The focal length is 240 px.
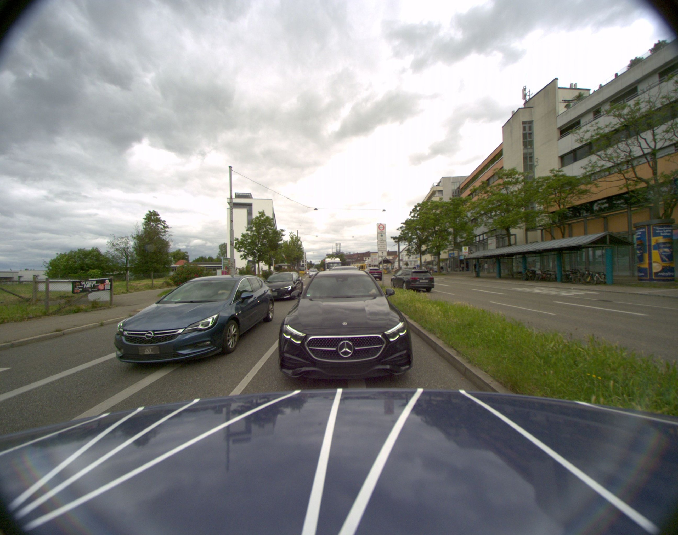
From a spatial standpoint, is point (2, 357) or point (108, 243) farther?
point (108, 243)

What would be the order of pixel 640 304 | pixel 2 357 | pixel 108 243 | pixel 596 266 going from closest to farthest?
1. pixel 2 357
2. pixel 640 304
3. pixel 596 266
4. pixel 108 243

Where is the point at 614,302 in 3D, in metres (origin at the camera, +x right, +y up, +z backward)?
(13.20, -1.57, -11.46)

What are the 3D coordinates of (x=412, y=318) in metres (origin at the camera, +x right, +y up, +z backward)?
(2.02, -1.33, -6.65)

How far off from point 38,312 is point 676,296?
28.6 meters

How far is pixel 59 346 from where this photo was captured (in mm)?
5772

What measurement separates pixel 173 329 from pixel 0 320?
26.8 ft

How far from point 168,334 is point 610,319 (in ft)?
39.6

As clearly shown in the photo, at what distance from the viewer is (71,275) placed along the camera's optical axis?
1442 inches

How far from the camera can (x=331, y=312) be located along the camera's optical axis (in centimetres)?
397

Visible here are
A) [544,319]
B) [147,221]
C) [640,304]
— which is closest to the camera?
[544,319]

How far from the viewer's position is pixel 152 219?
168 feet

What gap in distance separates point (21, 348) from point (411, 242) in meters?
47.5

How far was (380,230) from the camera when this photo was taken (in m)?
14.4

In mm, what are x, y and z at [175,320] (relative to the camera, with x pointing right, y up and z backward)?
(-2794, -854, -4030)

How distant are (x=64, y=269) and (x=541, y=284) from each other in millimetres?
59822

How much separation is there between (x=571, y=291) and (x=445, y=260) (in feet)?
162

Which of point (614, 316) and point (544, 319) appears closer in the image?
point (544, 319)

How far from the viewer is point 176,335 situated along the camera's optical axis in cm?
371

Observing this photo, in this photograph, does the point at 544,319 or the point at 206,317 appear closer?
the point at 206,317

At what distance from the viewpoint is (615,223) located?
77.8 ft

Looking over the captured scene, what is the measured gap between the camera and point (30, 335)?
6.42 meters

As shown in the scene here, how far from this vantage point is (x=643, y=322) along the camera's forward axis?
7315 mm
